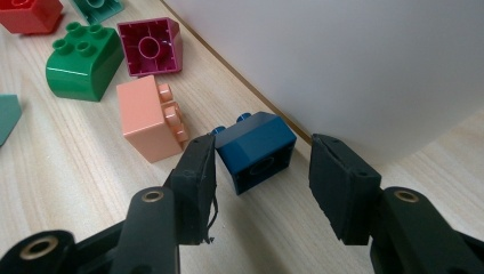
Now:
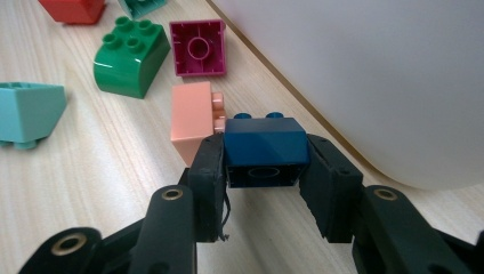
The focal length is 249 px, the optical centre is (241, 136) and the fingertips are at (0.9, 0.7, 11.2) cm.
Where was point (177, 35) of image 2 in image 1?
[126, 36]
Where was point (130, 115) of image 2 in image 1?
[86, 119]
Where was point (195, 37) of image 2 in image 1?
[145, 36]
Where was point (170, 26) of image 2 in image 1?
[118, 28]
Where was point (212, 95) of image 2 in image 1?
[158, 87]
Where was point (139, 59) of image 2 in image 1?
[91, 62]
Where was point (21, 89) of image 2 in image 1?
out of view
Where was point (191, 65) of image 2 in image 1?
[145, 65]
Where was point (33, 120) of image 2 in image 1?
out of view
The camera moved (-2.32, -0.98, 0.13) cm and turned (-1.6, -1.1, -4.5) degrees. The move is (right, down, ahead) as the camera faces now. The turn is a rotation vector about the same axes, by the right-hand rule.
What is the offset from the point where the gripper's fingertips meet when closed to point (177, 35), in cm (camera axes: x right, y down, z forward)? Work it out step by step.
Same point in image 1: (126, 36)
Lens distortion: small
Corrected for the turn = (126, 36) rotated by (1.6, 1.1, 4.5) degrees = (139, 20)
Parallax in x = 139 - 177 = -38 px
Pixels from centre = 139 - 241 = -102 px
Depth = (focal length × move right - pixels from centre × move ahead) / parallax = (249 × (-2.32) - (-102) × 0.13) / (-38) = (-577.68 - (-13.26)) / (-38) = -564.42 / (-38) = 14.9 cm
Right of the camera = (x - centre x) × depth / focal length = (177 - 241) × 14.9 / 249 = -3.8 cm
Down from the camera = (y - centre y) × depth / focal length = (35 - 136) × 14.9 / 249 = -6.0 cm
Offset = (right, down, depth) - fingertips = (-3.8, -6.0, 14.9) - (0.9, 0.7, 11.2) = (-4.7, -6.7, 3.7) cm
Is that point where the fingertips would close? no
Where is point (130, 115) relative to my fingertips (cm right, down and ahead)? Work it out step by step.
Same point in image 1: (86, 119)
Lens distortion: small
Corrected for the turn = (86, 119) rotated by (1.6, 1.1, 4.5) degrees = (94, 100)
Parallax in x = 94 - 130 = -36 px
Pixels from centre = 94 - 241 = -147 px
Depth = (focal length × move right - pixels from centre × move ahead) / parallax = (249 × (-2.32) - (-147) × 0.13) / (-36) = (-577.68 - (-19.11)) / (-36) = -558.57 / (-36) = 15.5 cm
Right of the camera = (x - centre x) × depth / focal length = (130 - 241) × 15.5 / 249 = -6.9 cm
Down from the camera = (y - centre y) × depth / focal length = (115 - 136) × 15.5 / 249 = -1.3 cm
Offset = (right, down, depth) - fingertips = (-6.9, -1.3, 15.5) - (0.9, 0.7, 11.2) = (-7.8, -2.0, 4.3) cm
Is that point where the fingertips would close? no
